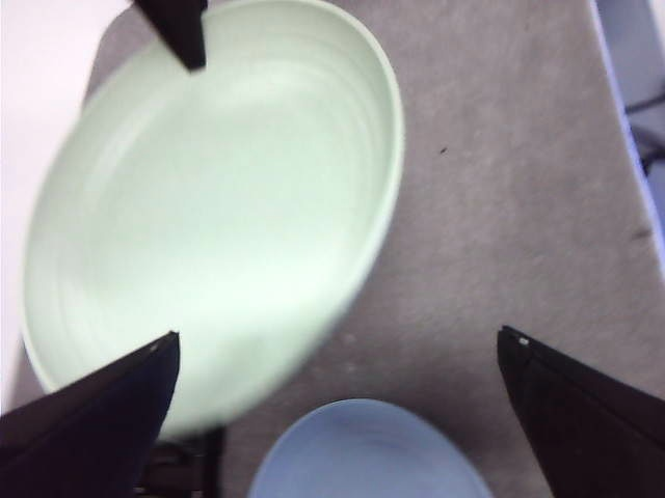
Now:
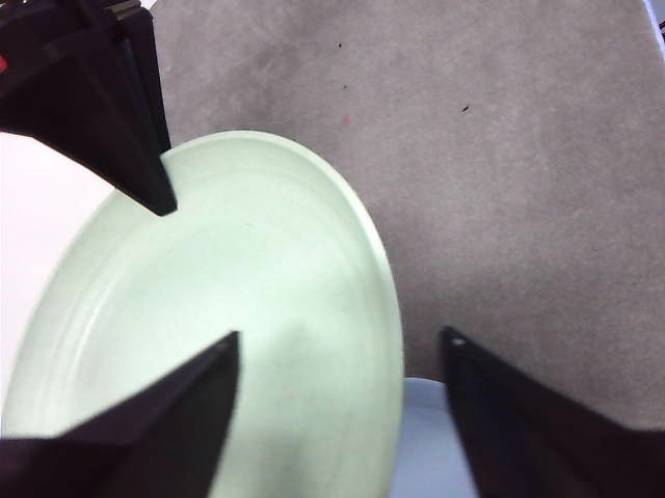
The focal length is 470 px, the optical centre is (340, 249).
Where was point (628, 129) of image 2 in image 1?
[589, 190]
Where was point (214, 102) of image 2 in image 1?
hidden
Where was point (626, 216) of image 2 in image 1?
[580, 267]
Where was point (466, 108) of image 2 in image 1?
[443, 150]
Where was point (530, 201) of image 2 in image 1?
[494, 243]
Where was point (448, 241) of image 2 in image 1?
[412, 271]
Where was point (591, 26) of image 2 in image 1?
[565, 96]
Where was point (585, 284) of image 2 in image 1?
[538, 326]
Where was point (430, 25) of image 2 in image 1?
[418, 71]
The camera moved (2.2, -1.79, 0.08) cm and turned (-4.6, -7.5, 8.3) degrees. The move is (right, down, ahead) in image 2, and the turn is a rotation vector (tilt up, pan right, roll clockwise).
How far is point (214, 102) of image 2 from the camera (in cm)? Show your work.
In image 1: hidden, so can't triangulate
Depth by eye ~ 64.1 cm
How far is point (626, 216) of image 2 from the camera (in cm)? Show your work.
In image 1: (580, 267)
Lens distortion: small
Without the rotation = (580, 267) rotated by (4.6, 7.5, -8.3) degrees = (662, 187)
Parallax in x = 662 - 626 = 36 px
Pixels from centre = 662 - 340 = 322 px
Depth = (focal length * move right - pixels from centre * move ahead) / parallax = (470 * 2.2 - 322 * 0.08) / 36 = (1034 - 25.76) / 36 = 1008.24 / 36 = 28.0 cm
